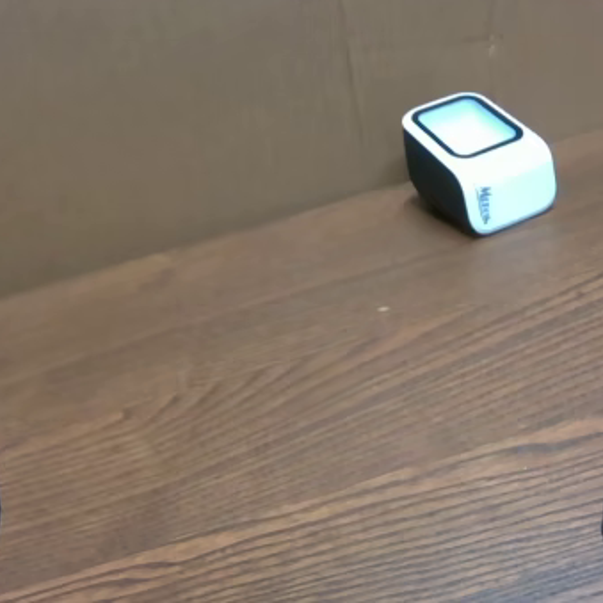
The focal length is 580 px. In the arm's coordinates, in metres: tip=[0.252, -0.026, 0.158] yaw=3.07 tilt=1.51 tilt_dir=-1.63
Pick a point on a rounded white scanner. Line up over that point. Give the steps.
Rounded white scanner: pixel (482, 164)
Where the gripper would land: below the picture
Gap right in the picture: about 0.138 m
Gap up in the picture: about 0.395 m
Picture right, in the arm's axes = (cos(yaw), sin(yaw)) = (cos(3.07), sin(3.07)) = (-0.997, 0.072)
Picture up, in the arm's axes = (-sin(yaw), cos(yaw)) = (-0.072, -0.997)
Move = gap right * picture right + gap up * picture up = 0.138 * (-0.997, 0.072) + 0.395 * (-0.072, -0.997) = (-0.166, -0.384) m
Target = tip + move = (0.252, -0.026) + (-0.166, -0.384) = (0.086, -0.410) m
Length of the move = sqrt((-0.166)^2 + (-0.384)^2) = 0.418 m
Lined up before moving (within 0.02 m)? 0.418 >= 0.02, so no
